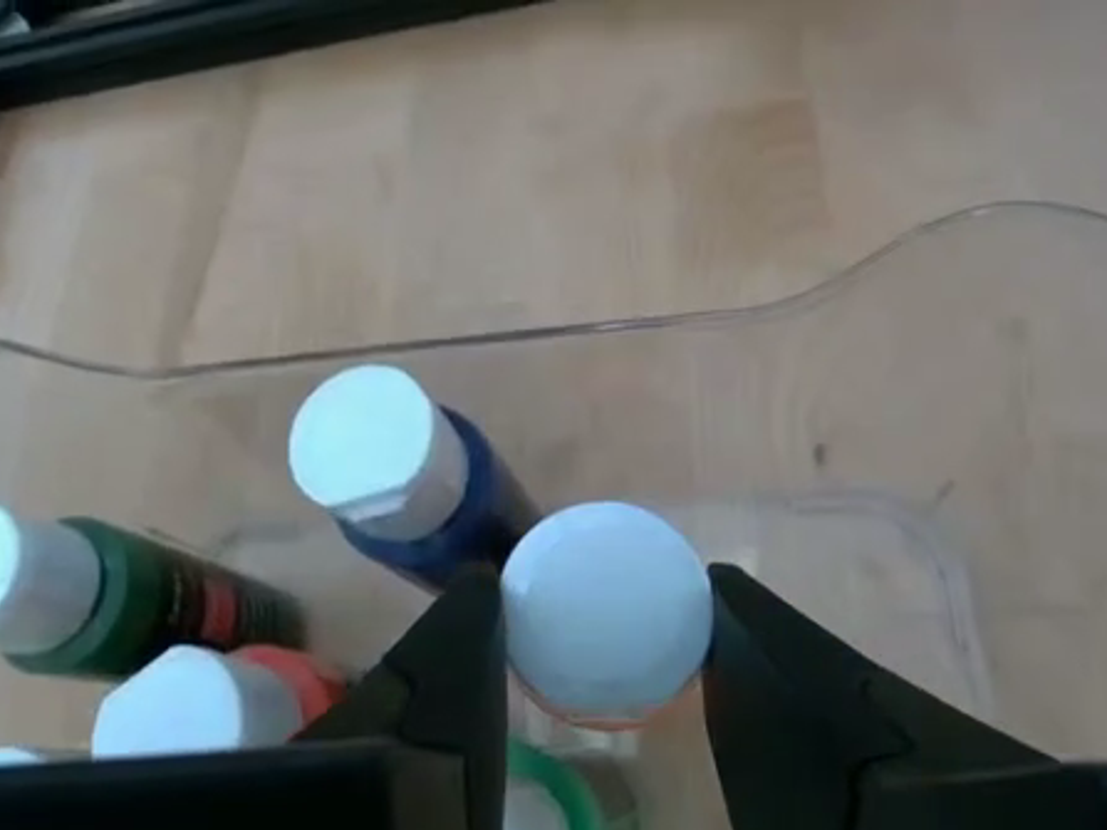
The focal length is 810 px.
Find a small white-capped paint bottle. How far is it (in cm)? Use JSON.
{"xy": [605, 571], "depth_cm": 9.4}
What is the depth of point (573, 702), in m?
0.091
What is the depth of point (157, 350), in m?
0.279
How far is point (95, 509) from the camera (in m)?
0.263
